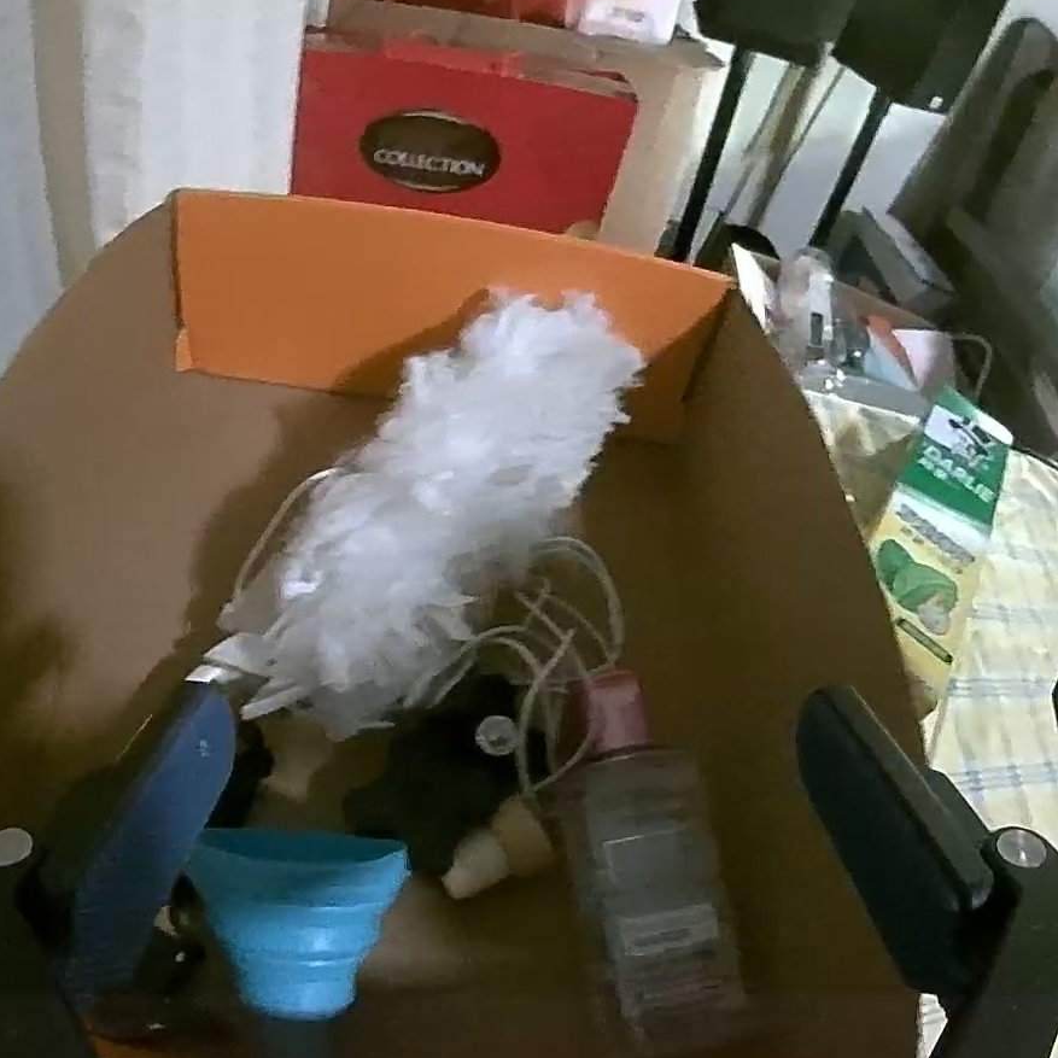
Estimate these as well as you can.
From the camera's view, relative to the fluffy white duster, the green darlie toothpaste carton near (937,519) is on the right.
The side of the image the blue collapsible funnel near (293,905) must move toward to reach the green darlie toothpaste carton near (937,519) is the right.
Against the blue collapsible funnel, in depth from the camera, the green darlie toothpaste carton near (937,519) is farther.
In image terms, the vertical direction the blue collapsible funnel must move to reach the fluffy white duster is up.
